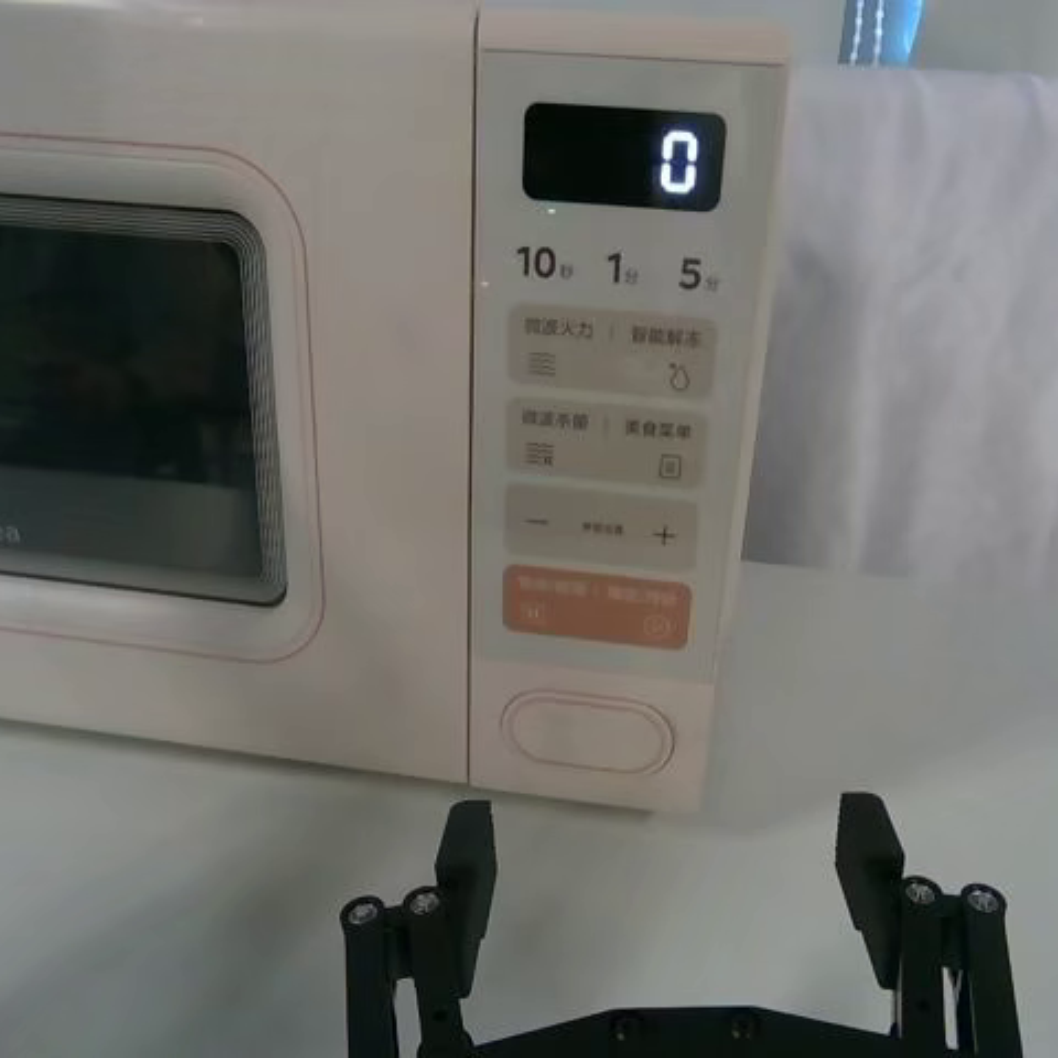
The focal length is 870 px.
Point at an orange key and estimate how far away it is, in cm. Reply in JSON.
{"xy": [598, 607], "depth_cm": 27.0}
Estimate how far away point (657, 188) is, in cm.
22.7
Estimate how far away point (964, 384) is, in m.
0.576
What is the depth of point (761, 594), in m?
0.503
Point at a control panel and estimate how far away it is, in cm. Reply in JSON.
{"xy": [607, 395], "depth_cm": 24.7}
